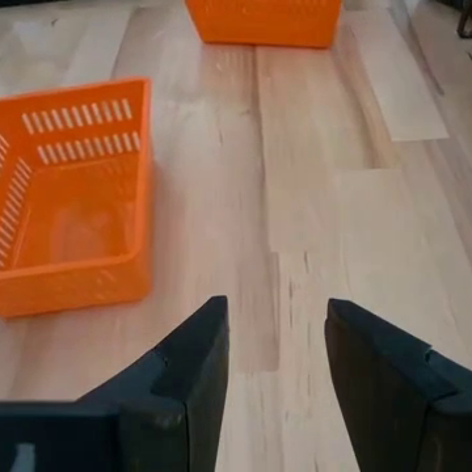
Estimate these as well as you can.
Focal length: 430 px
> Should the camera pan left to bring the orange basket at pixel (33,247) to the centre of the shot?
Yes.
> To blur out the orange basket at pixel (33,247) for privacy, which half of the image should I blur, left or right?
Left.
